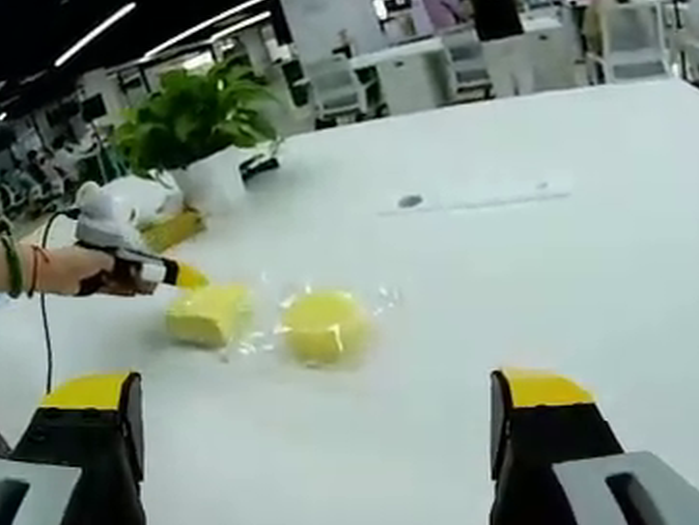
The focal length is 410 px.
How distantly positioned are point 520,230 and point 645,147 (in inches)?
12.75

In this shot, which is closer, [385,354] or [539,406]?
[539,406]

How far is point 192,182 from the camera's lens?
2.573 feet

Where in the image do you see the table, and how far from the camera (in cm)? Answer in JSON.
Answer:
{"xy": [622, 242], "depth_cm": 38.8}

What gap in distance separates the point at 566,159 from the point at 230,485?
0.647m

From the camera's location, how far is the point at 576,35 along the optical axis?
8.065 ft

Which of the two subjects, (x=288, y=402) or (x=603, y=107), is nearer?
(x=288, y=402)

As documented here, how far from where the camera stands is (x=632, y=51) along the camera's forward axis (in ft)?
5.916

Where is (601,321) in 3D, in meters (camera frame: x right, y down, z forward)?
(0.227, 0.061, 0.317)

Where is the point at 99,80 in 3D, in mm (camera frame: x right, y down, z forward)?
(-3405, -2387, 4385)

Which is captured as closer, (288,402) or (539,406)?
(539,406)

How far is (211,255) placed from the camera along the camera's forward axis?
2.221 ft

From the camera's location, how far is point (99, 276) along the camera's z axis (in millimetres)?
443

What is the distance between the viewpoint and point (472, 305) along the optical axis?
398mm

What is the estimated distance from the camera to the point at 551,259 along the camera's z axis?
0.411m

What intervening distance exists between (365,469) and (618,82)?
104.07 inches

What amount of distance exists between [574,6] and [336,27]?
3.324 metres

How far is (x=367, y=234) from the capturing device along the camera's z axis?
0.588m
